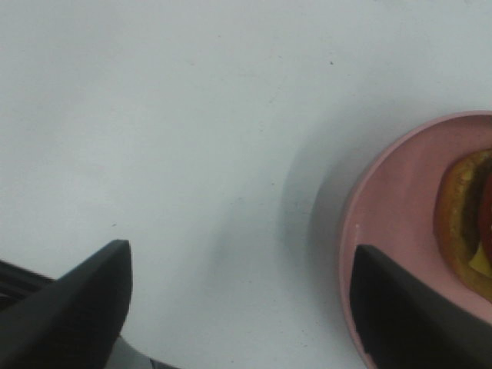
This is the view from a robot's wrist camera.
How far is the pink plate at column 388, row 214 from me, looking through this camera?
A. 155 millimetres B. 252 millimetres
B
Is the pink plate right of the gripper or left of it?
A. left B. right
B
